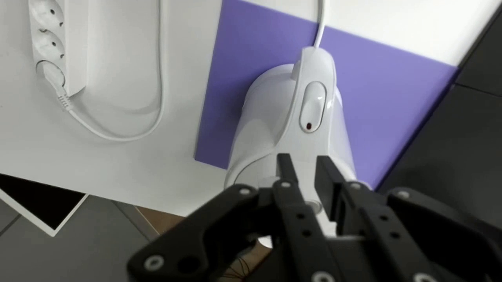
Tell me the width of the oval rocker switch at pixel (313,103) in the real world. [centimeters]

Approximately 1.7 centimeters.

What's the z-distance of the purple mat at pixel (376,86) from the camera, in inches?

Estimated at 14.6 inches.

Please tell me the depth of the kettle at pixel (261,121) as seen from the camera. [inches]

It's 10.8 inches away.

